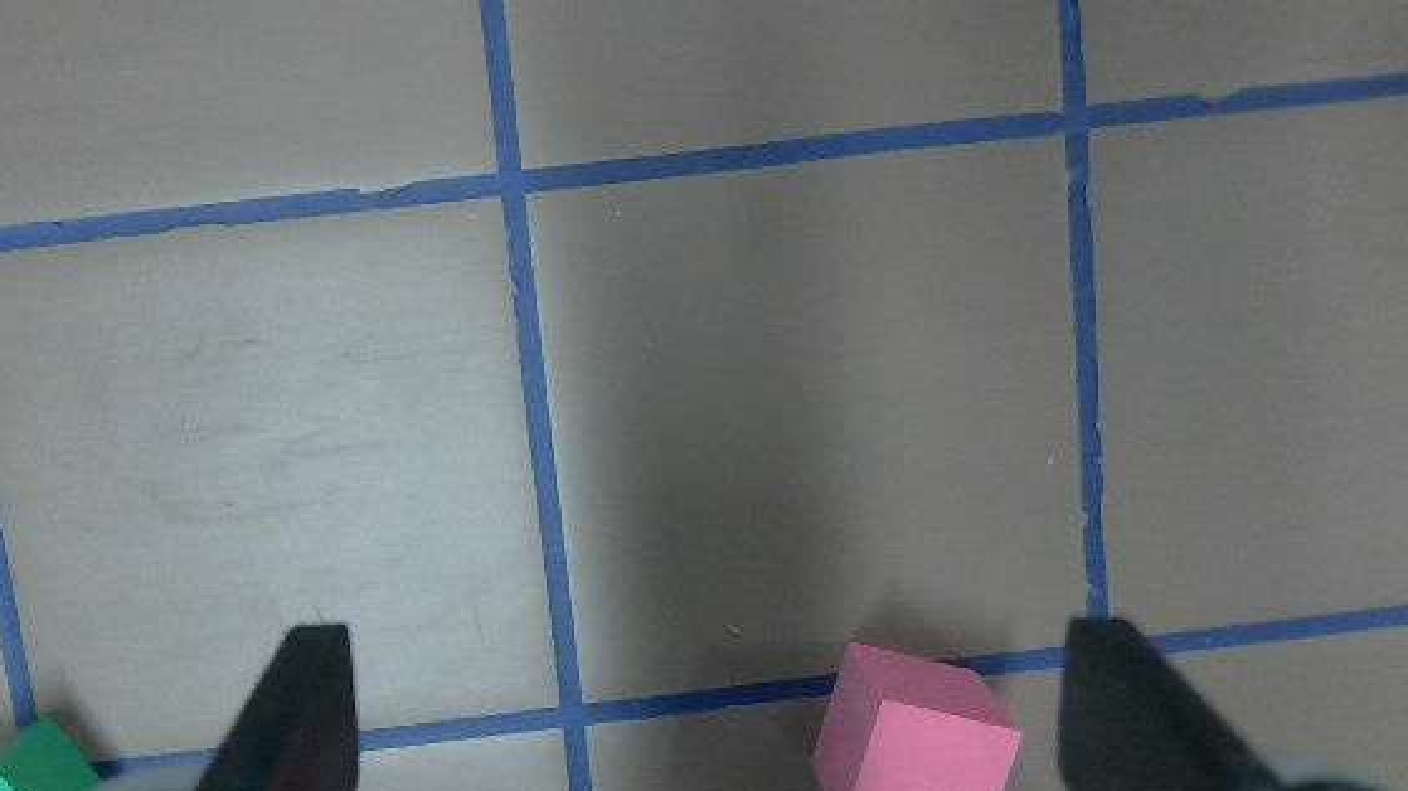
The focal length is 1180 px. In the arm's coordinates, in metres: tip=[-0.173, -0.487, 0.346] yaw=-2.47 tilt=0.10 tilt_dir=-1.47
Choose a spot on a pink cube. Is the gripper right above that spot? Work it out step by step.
Pink cube: at (918, 741)
Spot straight below the gripper: (625, 349)
Gap right in the picture ~ 0.113 m
Gap up in the picture ~ -0.155 m
Picture right, in the arm's axes = (cos(yaw), sin(yaw)) = (cos(-2.47), sin(-2.47)) = (-0.783, -0.622)
Picture up, in the arm's axes = (-sin(yaw), cos(yaw)) = (0.622, -0.783)
Move = gap right * picture right + gap up * picture up = 0.113 * (-0.783, -0.622) + (-0.155) * (0.622, -0.783) = (-0.185, 0.051) m
Target = tip + move = (-0.173, -0.487) + (-0.185, 0.051) = (-0.358, -0.436) m
Distance to move = sqrt((-0.185)**2 + 0.051**2) = 0.192 m
Lined up (within 0.02 m)? 0.192 >= 0.02, so no
